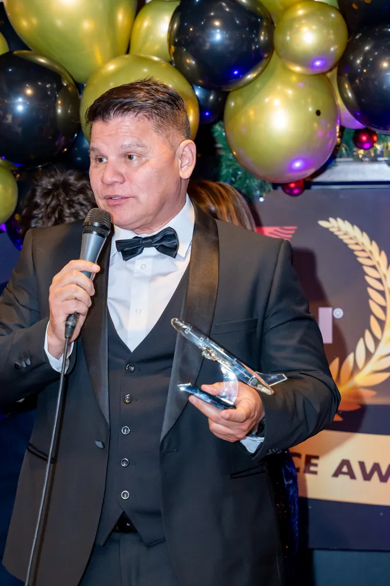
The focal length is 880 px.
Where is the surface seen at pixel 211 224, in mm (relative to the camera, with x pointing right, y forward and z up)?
(37, 1962, 154)

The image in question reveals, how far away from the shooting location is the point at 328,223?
10.7 feet

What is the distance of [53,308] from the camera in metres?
1.59

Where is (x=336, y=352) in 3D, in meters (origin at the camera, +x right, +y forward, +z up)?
(0.51, 3.19, -0.22)

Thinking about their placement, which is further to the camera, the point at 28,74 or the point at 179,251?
the point at 28,74

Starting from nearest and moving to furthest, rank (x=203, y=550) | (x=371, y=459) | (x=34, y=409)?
(x=203, y=550) < (x=34, y=409) < (x=371, y=459)

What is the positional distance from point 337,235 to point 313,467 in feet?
2.79

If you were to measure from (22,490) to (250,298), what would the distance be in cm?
63

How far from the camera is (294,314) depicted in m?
1.88

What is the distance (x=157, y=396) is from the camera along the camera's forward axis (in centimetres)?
178

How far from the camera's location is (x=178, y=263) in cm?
193

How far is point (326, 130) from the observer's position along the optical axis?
274cm

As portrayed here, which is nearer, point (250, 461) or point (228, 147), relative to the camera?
point (250, 461)

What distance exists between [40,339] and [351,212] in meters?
1.81

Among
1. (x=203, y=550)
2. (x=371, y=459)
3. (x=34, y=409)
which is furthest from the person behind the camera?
(x=371, y=459)

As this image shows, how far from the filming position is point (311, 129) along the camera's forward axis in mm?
2694

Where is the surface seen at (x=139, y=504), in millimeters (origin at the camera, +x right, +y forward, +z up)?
(-111, 1743, -419)

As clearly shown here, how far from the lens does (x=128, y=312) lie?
1.88 metres

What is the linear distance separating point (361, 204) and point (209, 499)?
5.82 feet

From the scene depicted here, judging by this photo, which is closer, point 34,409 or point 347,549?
point 34,409

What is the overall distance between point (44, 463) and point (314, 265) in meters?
1.69

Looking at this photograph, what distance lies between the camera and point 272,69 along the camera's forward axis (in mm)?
2744

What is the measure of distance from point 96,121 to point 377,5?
1261 mm
